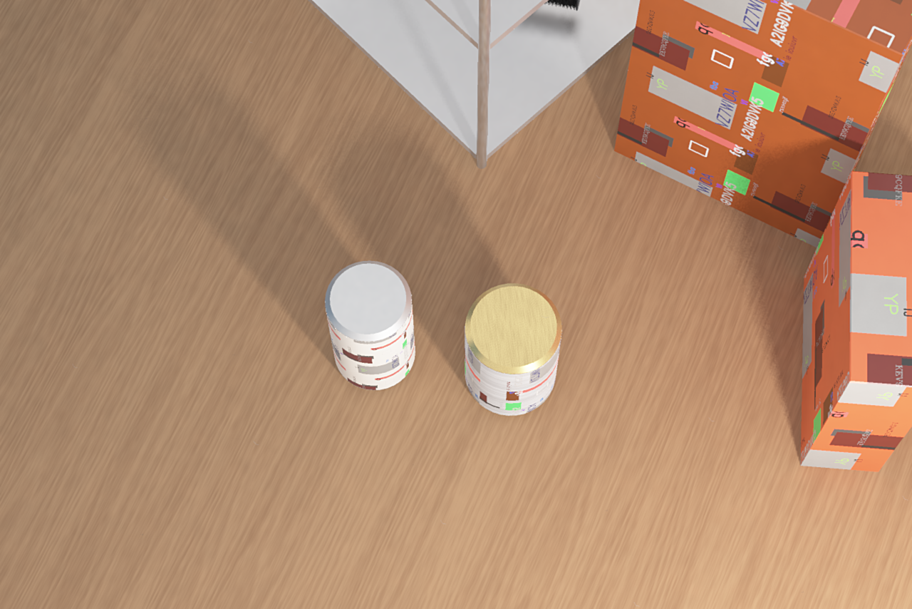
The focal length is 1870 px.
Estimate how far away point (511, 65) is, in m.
1.62
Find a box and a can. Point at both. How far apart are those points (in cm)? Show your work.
Box: pixel (859, 328), depth: about 132.1 cm
Can: pixel (511, 349), depth: about 141.7 cm
Difference in the image plane: about 24.3 cm
Depth difference = 141.7 - 132.1 = 9.6 cm
Straight-line distance = sqrt(difference in the image plane^2 + depth difference^2) = sqrt(24.3^2 + 9.6^2) = 26.1 cm
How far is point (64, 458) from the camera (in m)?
1.50
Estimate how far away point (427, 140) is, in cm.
160.4
